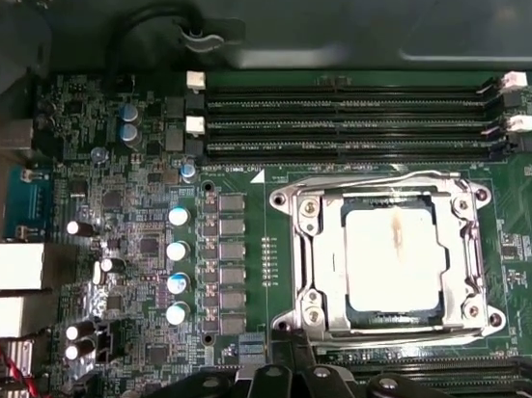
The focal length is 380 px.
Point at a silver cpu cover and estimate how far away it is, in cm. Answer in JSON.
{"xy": [387, 256], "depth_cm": 16.4}
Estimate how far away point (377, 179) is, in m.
0.175
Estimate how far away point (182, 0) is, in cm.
14.0
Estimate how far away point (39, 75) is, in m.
0.139
